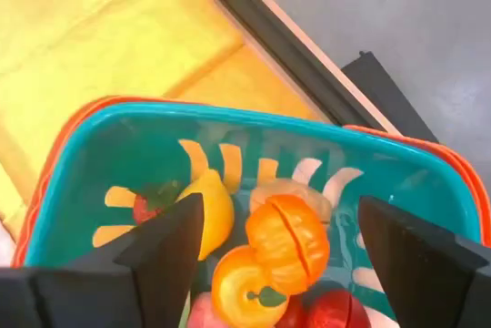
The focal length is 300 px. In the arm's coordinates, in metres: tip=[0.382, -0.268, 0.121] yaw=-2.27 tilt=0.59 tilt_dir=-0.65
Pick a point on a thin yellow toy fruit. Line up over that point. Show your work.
Thin yellow toy fruit: pixel (207, 185)
Spot straight below the gripper: (278, 218)
Gap right in the image ≈ -0.048 m
Gap up in the image ≈ 0.024 m
Image right, in the arm's axes = (cos(yaw), sin(yaw)) = (cos(-2.27), sin(-2.27)) = (-0.644, -0.765)
Image up, in the arm's axes = (-sin(yaw), cos(yaw)) = (0.765, -0.644)
Move = gap right × image right + gap up × image up = -0.048 × (-0.644, -0.765) + 0.024 × (0.765, -0.644) = (0.049, 0.021) m
New position = tip + move = (0.382, -0.268) + (0.049, 0.021) = (0.431, -0.247) m
Distance to move = √(0.049² + 0.021²) = 0.053 m
Lined up before moving (within 0.02 m)? 0.053 ≥ 0.02, so no
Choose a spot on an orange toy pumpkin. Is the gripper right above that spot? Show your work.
Orange toy pumpkin: pixel (285, 228)
Spot straight below the gripper: (278, 218)
Gap right in the image ≈ 0.003 m
Gap up in the image ≈ -0.005 m
Image right, in the arm's axes = (cos(yaw), sin(yaw)) = (cos(-2.27), sin(-2.27)) = (-0.644, -0.765)
Image up, in the arm's axes = (-sin(yaw), cos(yaw)) = (0.765, -0.644)
Move = gap right × image right + gap up × image up = 0.003 × (-0.644, -0.765) + (-0.005) × (0.765, -0.644) = (-0.006, 0.001) m
New position = tip + move = (0.382, -0.268) + (-0.006, 0.001) = (0.376, -0.267) m
Distance to move = √((-0.006)² + 0.001²) = 0.006 m
Lined up (within 0.02 m)? 0.006 < 0.02, so yes
